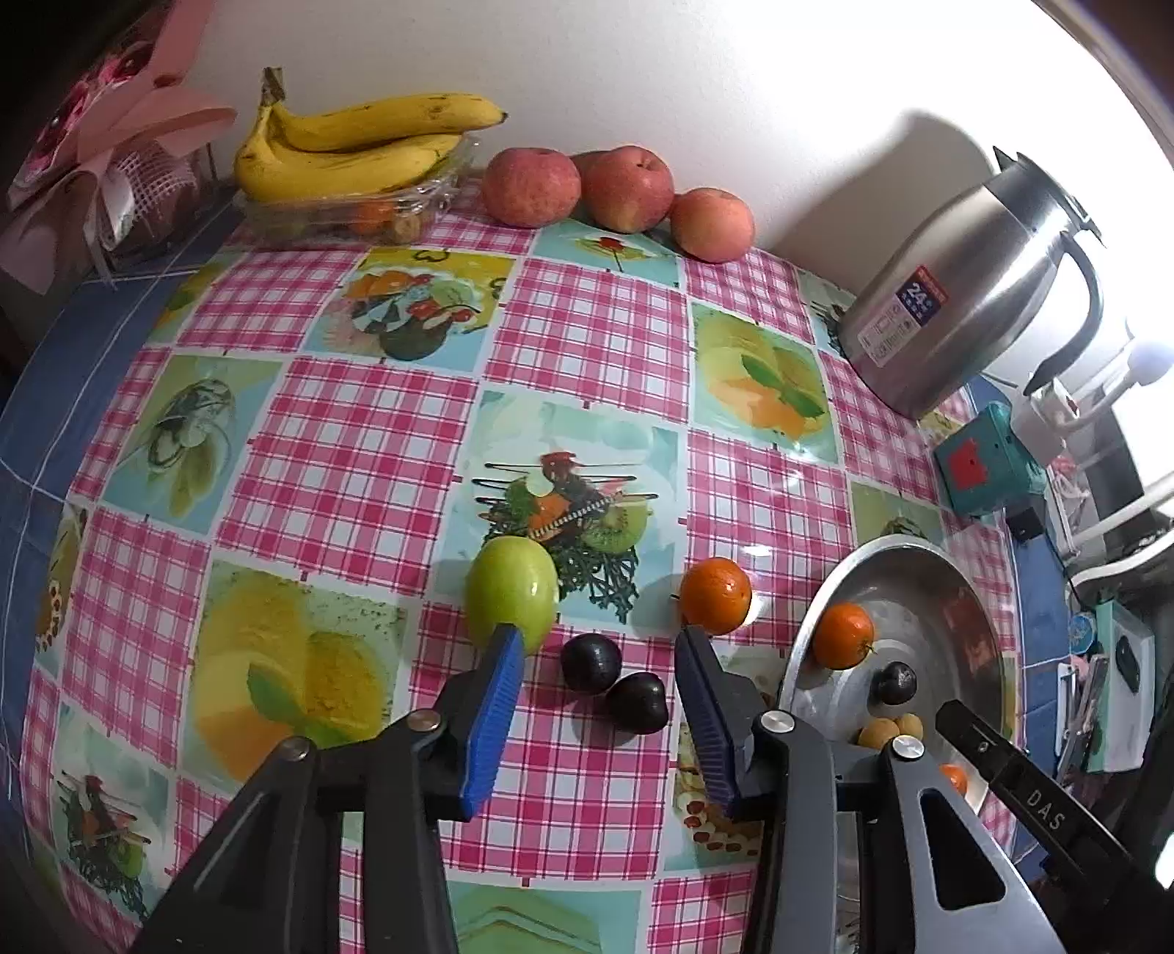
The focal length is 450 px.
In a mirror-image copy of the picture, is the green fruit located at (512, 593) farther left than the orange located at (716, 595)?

no

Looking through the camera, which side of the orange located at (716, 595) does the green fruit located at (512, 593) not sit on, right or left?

right

